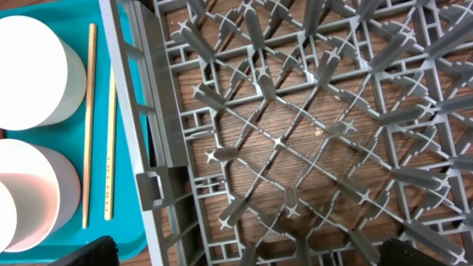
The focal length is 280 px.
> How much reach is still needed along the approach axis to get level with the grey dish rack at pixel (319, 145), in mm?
190 mm.
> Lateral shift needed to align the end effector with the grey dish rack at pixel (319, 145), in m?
Right 0.073 m.
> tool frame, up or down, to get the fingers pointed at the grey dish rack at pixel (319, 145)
Down.
